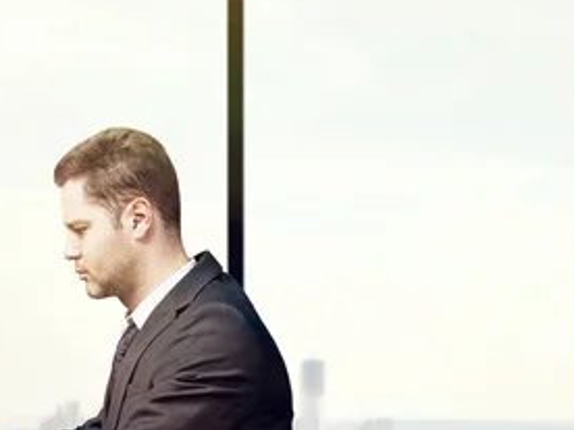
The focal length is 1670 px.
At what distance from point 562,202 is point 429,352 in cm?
57

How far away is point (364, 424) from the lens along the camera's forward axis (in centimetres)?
454

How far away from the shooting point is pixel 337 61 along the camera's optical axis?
4561 millimetres

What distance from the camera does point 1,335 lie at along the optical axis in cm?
448

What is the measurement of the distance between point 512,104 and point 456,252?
1.44 ft

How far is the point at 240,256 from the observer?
461cm

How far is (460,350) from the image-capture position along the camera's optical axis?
15.0 feet

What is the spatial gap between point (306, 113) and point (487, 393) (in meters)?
0.91

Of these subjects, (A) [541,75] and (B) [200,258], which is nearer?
(B) [200,258]

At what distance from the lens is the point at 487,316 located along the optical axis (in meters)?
4.59

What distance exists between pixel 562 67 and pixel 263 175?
89cm

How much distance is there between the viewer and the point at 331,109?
4570 mm

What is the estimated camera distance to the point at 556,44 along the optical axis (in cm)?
465

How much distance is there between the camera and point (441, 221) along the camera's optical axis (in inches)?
181

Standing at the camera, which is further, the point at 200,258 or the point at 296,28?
the point at 296,28

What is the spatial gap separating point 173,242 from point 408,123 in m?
1.93

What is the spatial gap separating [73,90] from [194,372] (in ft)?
7.08

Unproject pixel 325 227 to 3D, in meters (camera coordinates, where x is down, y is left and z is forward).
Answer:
(0.03, -0.11, 4.57)

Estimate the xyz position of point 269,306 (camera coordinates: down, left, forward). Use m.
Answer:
(0.25, 0.05, 4.60)

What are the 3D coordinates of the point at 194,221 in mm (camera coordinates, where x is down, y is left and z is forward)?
(17, 256, 4622)
